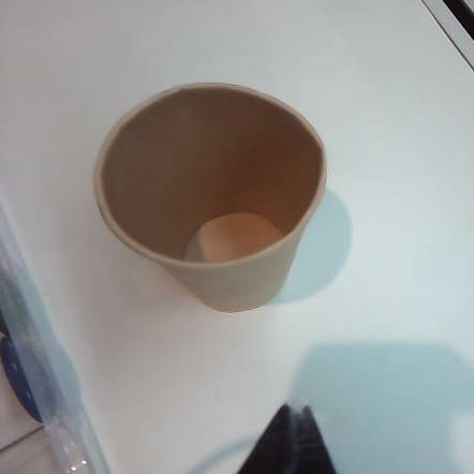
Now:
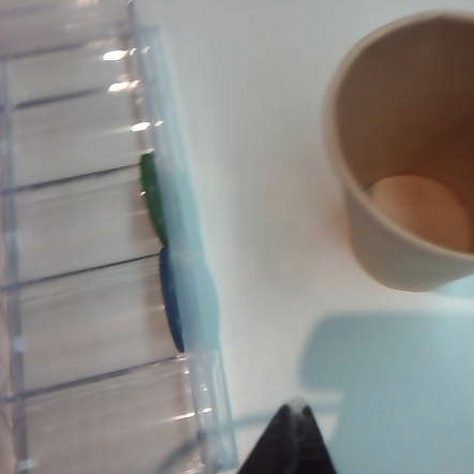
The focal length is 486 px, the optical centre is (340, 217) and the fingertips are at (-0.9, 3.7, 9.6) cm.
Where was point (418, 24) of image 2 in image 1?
[165, 99]
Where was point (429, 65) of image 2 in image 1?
[192, 127]
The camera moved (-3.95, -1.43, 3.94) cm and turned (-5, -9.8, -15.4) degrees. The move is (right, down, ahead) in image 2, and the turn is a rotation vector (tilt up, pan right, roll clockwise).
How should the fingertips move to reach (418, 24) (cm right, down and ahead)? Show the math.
In image 1: (165, 99)
Lens distortion: small
Corrected for the turn = (165, 99) rotated by (5, 9.8, 15.4) degrees = (292, 28)
Parallax in x = 292 - 418 = -126 px
Pixels from centre = 292 - 340 = -48 px
Depth = (focal length * move right - pixels from centre * move ahead) / parallax = (486 * (-3.95) - (-48) * 3.94) / (-126) = (-1919.7 - (-189.12)) / (-126) = -1730.58 / (-126) = 13.7 cm
Right of the camera = (x - centre x) * depth / focal length = (418 - 340) * 13.7 / 486 = 2.2 cm
Down from the camera = (y - centre y) * depth / focal length = (24 - 217) * 13.7 / 486 = -5.4 cm
From the fingertips = (right, down, depth) - fingertips = (2.2, -5.4, 13.7) - (-0.9, 3.7, 9.6) = (3.1, -9.1, 4.1) cm
Is that point where the fingertips would close? no
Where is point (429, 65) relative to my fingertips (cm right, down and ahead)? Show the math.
In image 1: (192, 127)
Lens distortion: small
Corrected for the turn = (192, 127) rotated by (5, 9.8, 15.4) degrees = (310, 61)
Parallax in x = 310 - 429 = -119 px
Pixels from centre = 310 - 340 = -30 px
Depth = (focal length * move right - pixels from centre * move ahead) / parallax = (486 * (-3.95) - (-30) * 3.94) / (-119) = (-1919.7 - (-118.2)) / (-119) = -1801.5 / (-119) = 15.1 cm
Right of the camera = (x - centre x) * depth / focal length = (429 - 340) * 15.1 / 486 = 2.8 cm
Down from the camera = (y - centre y) * depth / focal length = (65 - 217) * 15.1 / 486 = -4.7 cm
From the fingertips = (right, down, depth) - fingertips = (2.8, -4.7, 15.1) - (-0.9, 3.7, 9.6) = (3.7, -8.4, 5.5) cm
Is that point where the fingertips would close? no
